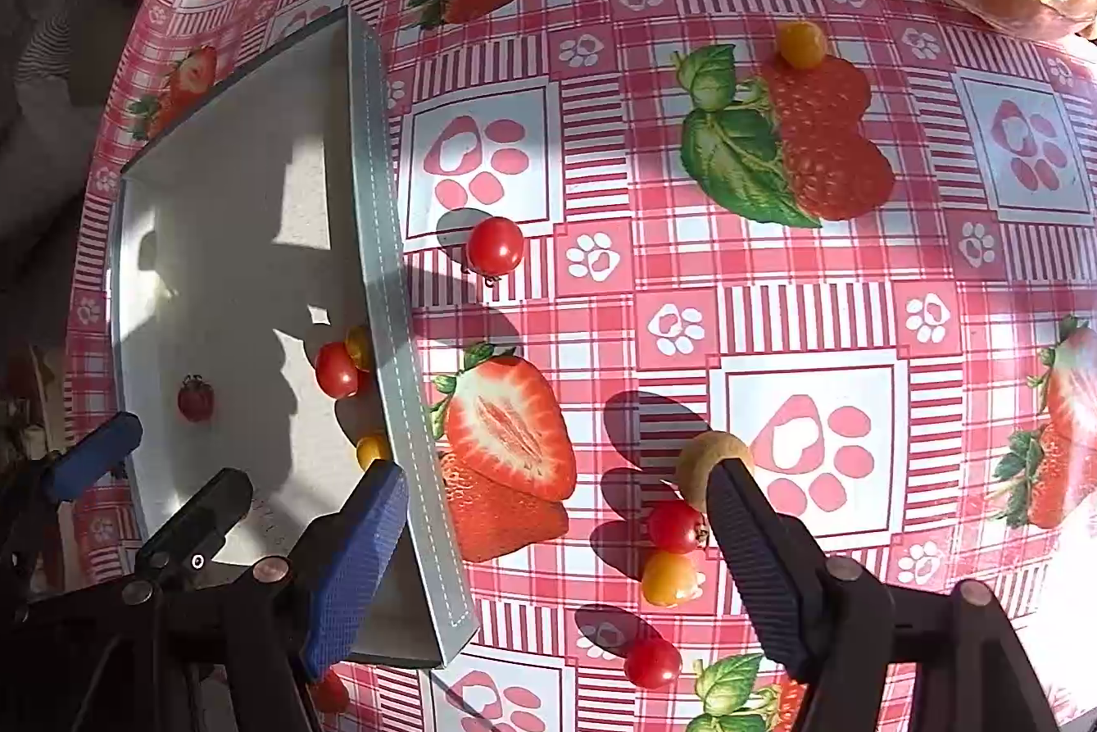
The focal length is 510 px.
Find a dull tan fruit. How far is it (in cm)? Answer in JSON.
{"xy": [706, 449], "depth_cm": 15.3}
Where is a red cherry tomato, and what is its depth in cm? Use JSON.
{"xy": [337, 375], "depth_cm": 19.0}
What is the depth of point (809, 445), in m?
0.163
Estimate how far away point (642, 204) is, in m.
0.186
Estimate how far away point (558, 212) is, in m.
0.194
